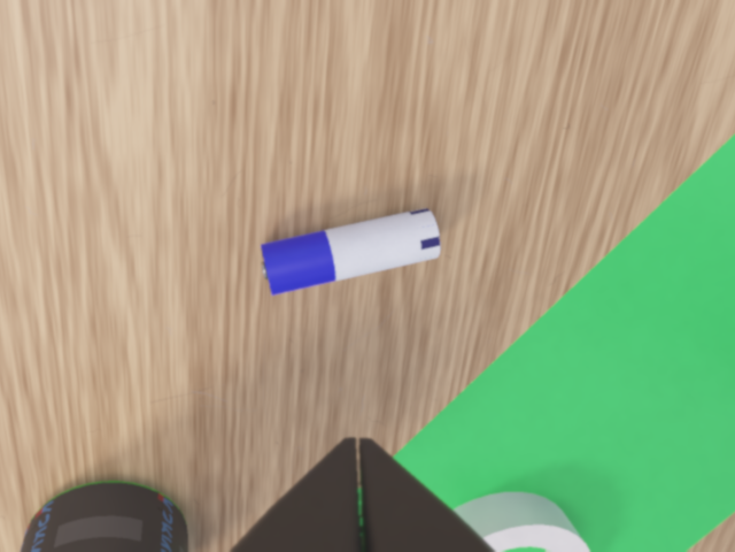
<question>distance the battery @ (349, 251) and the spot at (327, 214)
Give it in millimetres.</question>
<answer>22 mm</answer>
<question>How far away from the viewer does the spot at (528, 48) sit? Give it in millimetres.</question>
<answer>249 mm</answer>
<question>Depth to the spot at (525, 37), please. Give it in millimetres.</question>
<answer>246 mm</answer>
